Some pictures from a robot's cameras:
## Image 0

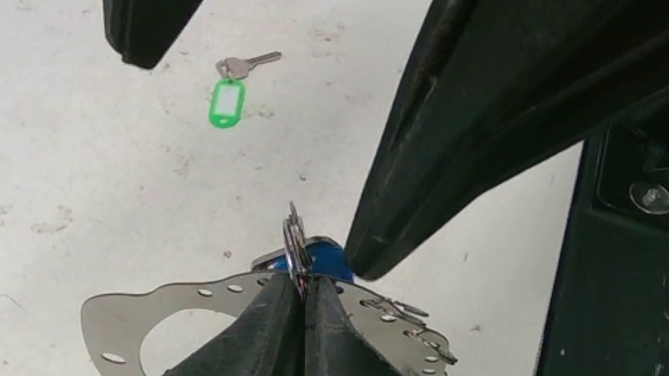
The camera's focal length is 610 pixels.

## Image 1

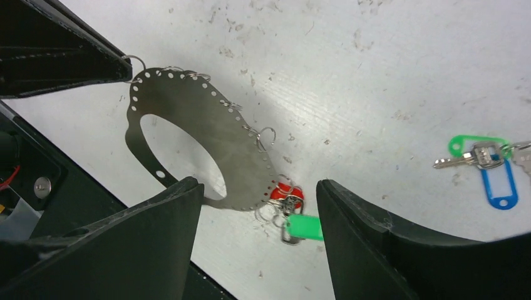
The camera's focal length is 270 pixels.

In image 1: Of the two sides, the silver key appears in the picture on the right.
